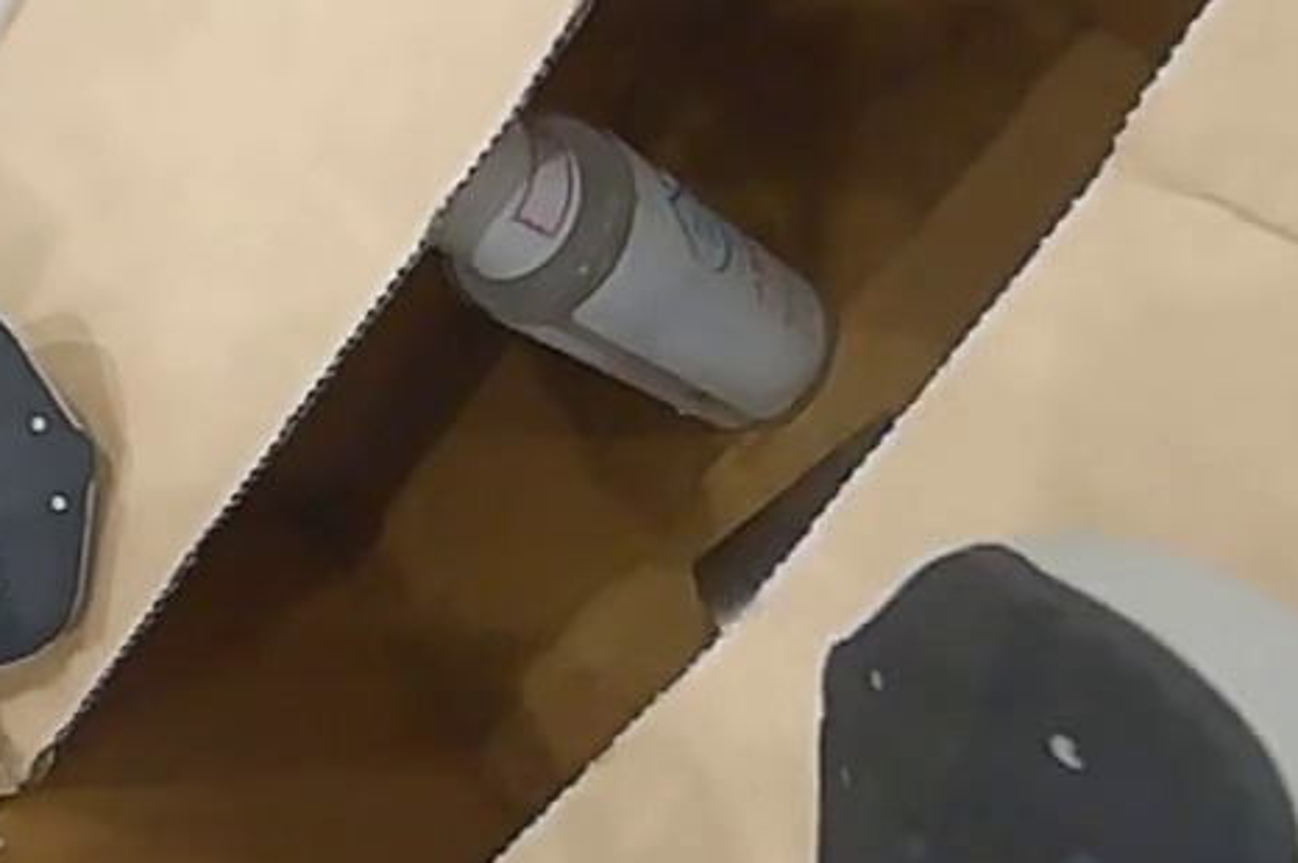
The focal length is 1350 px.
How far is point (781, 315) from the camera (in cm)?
28.9
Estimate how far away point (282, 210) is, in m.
0.198
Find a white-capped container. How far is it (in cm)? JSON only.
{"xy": [561, 232], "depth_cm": 23.6}
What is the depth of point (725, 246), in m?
0.272
